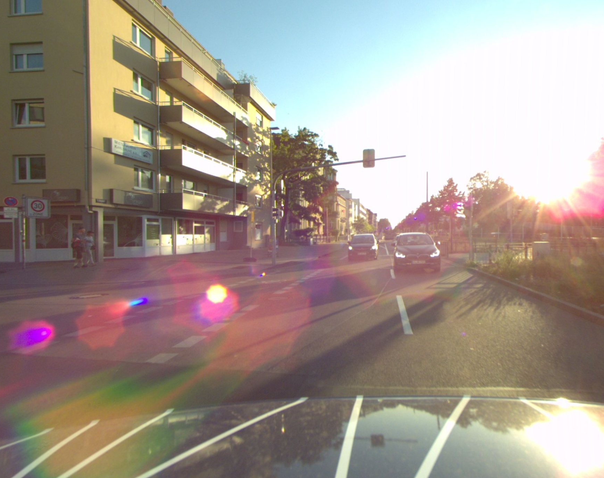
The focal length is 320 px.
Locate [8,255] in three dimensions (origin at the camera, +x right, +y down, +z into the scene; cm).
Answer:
(-1462, 85, 1941)

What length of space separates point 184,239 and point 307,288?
17.2 m

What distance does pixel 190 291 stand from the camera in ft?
35.2

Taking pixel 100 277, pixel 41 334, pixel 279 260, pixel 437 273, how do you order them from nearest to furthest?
pixel 41 334 → pixel 437 273 → pixel 100 277 → pixel 279 260

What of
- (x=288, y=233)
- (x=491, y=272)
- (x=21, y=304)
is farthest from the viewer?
(x=288, y=233)

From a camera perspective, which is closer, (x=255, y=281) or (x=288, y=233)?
(x=255, y=281)

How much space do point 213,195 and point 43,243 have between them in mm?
11280

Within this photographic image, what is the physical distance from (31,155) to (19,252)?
4971 millimetres

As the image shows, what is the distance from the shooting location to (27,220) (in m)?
16.4

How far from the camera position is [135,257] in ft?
69.1

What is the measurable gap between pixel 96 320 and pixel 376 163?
13.3m

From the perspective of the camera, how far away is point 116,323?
6967 mm

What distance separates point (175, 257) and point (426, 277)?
16.8 meters

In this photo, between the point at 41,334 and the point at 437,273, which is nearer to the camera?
the point at 41,334

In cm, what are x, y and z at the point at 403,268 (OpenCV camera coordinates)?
(405, 115, 1193)

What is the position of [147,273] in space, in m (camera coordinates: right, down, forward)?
(-6.48, 1.48, 15.40)

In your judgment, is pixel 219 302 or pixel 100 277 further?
pixel 100 277

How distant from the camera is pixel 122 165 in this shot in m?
19.4

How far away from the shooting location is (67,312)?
8191 millimetres

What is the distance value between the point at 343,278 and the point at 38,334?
810 cm

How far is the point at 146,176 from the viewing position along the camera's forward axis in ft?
79.4

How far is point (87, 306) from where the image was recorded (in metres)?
8.75

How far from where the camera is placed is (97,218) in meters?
18.3
